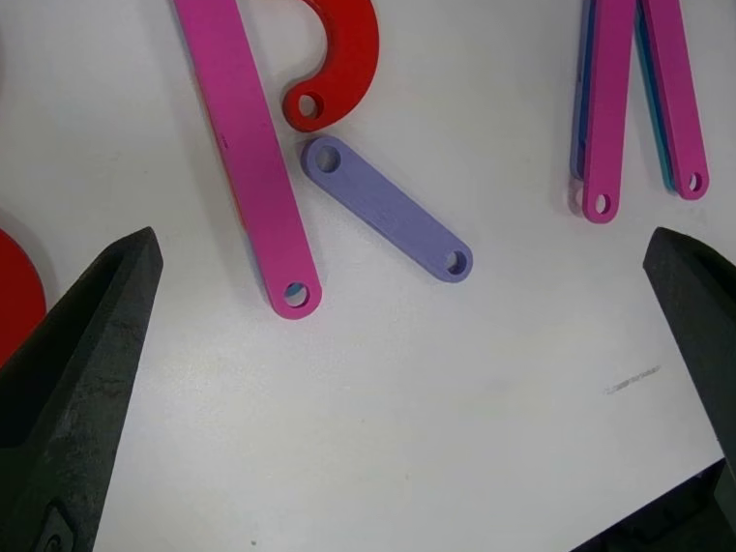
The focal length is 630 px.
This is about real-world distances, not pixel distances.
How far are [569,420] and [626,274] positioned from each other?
79 mm

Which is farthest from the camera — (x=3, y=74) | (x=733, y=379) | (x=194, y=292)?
(x=194, y=292)

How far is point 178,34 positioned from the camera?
21.4cm

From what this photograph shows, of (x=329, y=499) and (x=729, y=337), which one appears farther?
(x=329, y=499)

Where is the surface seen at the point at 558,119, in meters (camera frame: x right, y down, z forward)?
(0.087, -0.072, 0.286)

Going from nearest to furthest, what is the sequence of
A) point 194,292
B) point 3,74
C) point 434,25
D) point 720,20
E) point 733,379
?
1. point 733,379
2. point 3,74
3. point 194,292
4. point 434,25
5. point 720,20

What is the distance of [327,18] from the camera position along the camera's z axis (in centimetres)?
23.0

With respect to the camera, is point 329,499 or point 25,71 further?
point 329,499

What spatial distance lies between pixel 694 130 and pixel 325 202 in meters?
0.20

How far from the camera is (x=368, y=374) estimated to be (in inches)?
10.24

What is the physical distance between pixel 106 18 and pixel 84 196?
59mm

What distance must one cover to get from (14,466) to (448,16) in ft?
0.78

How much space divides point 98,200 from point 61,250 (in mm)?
21

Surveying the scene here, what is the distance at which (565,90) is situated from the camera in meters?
0.29

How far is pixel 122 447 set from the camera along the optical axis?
223mm

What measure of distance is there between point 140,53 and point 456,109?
12.7 cm

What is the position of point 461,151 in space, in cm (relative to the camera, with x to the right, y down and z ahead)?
(4.0, -5.3, 26.7)

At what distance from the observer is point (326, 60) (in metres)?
0.23

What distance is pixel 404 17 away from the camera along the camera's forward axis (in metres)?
0.25

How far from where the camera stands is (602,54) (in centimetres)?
27.9

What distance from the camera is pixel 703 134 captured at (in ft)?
1.07

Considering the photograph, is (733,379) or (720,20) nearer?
(733,379)

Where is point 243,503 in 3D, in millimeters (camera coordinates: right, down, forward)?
(-49, 89, 244)
